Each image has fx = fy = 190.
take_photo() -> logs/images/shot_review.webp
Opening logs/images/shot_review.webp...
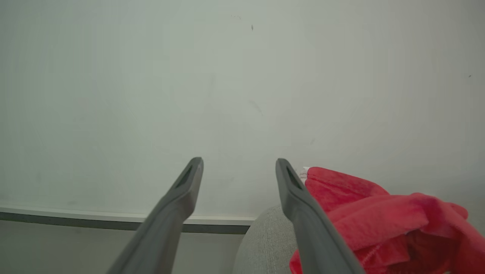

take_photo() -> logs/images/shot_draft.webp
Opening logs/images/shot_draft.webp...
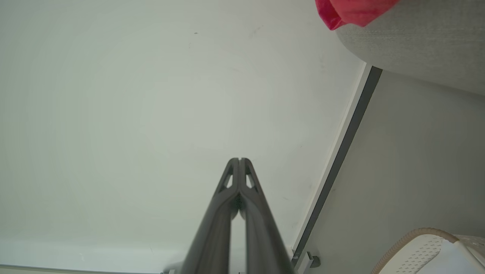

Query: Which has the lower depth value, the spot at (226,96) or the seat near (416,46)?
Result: The seat near (416,46).
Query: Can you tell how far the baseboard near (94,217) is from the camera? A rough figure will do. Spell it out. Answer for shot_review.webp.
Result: Five hundred sixty-two millimetres.
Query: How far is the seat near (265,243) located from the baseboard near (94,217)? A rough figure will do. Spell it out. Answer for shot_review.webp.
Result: Five hundred ninety-three millimetres.
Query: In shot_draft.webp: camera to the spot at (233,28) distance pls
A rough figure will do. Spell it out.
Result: Five hundred three millimetres.
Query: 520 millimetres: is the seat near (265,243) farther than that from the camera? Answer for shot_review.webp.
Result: Nope.
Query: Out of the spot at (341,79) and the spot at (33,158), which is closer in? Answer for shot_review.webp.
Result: The spot at (341,79).
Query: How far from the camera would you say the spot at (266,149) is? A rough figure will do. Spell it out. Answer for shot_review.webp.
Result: Four hundred eighty-eight millimetres.
